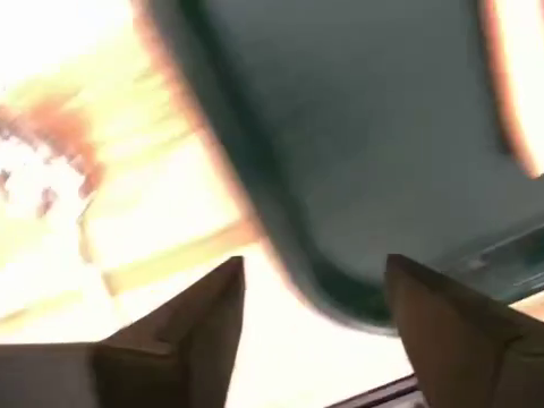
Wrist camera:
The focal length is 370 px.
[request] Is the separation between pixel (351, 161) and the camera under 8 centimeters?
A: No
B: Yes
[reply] A
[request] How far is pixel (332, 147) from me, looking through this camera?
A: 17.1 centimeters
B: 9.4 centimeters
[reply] A
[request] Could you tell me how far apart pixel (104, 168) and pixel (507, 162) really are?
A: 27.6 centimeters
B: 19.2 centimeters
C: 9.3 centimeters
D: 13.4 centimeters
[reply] B
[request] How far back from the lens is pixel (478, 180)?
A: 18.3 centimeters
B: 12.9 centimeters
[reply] A
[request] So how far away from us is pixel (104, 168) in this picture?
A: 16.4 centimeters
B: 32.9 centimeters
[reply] A
